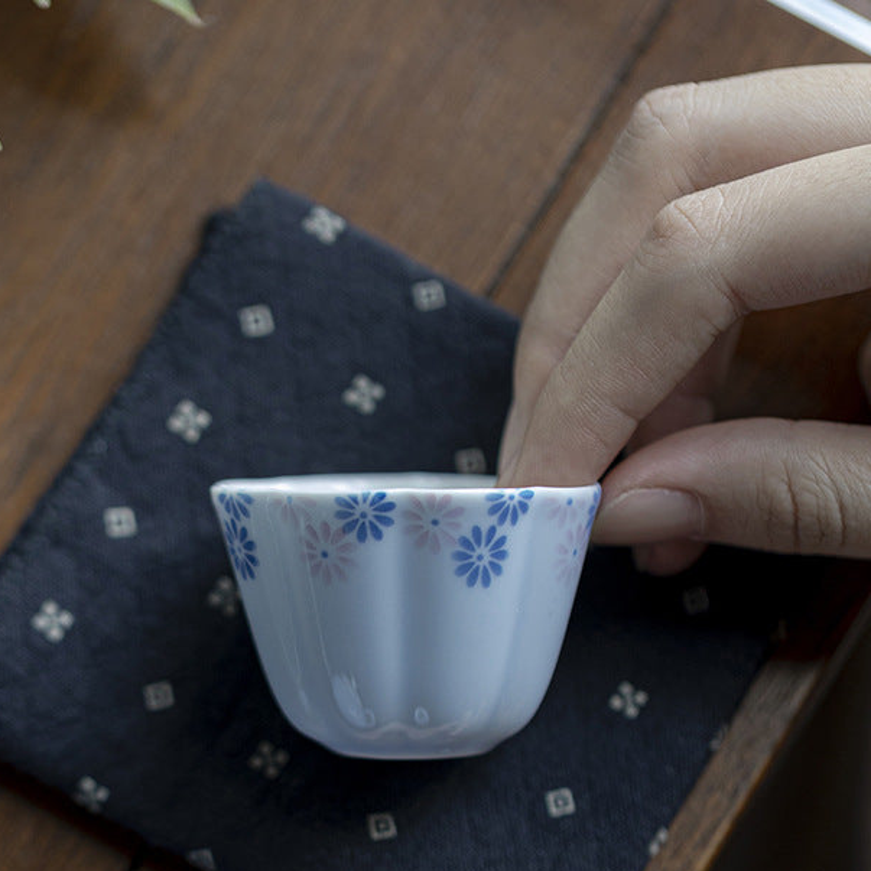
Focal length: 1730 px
1. how far between the cup rim near (384, 484) and the surface at (345, 438)
Report lengths in m.
0.011
2. Measure how far the surface at (757, 587) and the navy blue cloth napkin near (189, 681) are from each other. Report lengths in m.
0.098
3. Let me know the depth of the cup rim. Report lengths in m.
0.293
4. How distant is the surface at (13, 458) from the surface at (241, 835) (m)?
0.075
5. I'd like the distance from the camera to the navy blue cloth napkin. Report lengths in m.
0.293
6. Where along the depth axis is the surface at (757, 587), counting from the camera (m)?
0.296
7. How far back from the lens is the surface at (345, 438) (m)?
0.297
8. Range to the surface at (241, 835) (m)?
0.289
